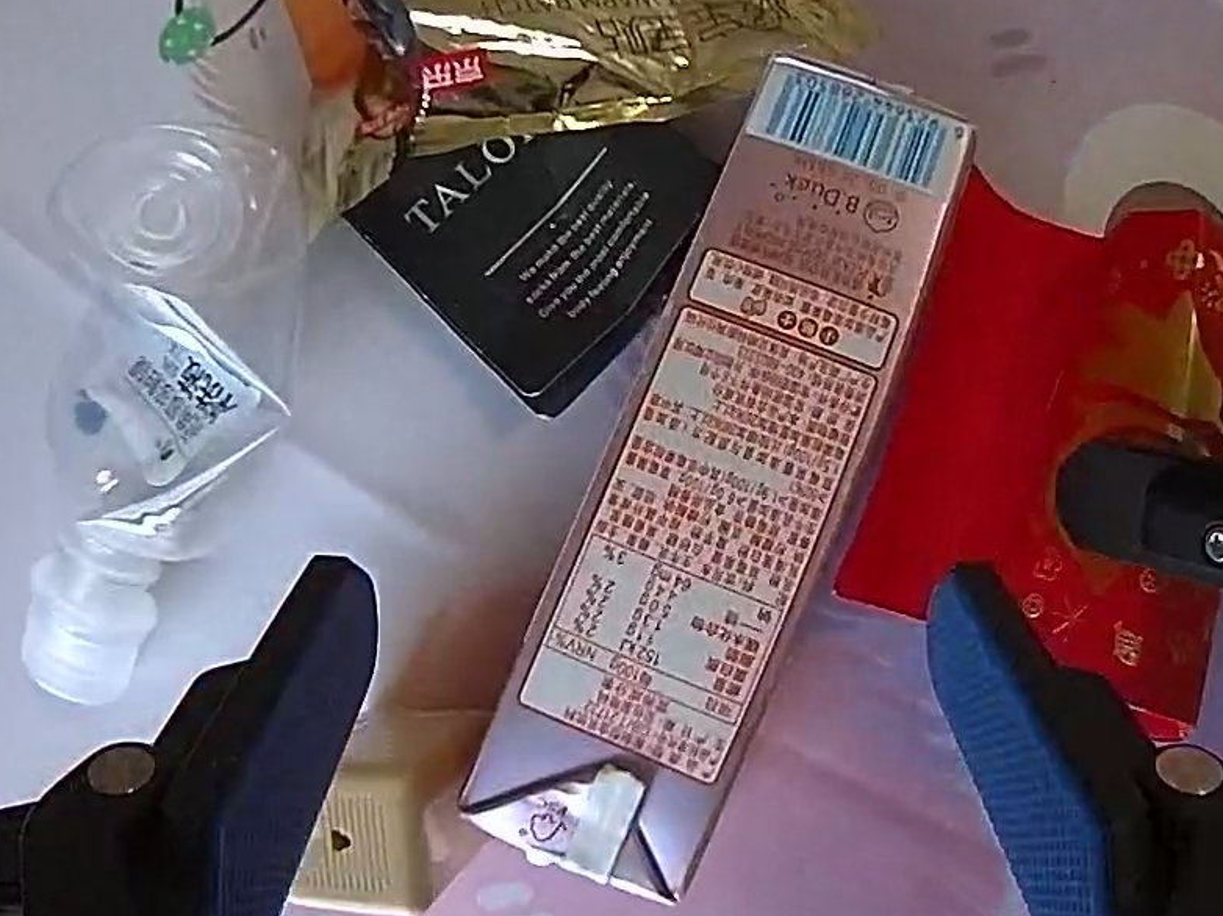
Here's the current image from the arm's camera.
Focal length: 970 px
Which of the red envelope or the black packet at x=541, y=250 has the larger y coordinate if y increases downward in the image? the red envelope
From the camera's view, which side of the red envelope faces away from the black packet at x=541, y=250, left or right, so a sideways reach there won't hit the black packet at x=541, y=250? right
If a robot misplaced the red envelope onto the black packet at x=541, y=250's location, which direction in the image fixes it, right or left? right
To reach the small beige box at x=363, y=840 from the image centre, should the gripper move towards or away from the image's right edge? away from
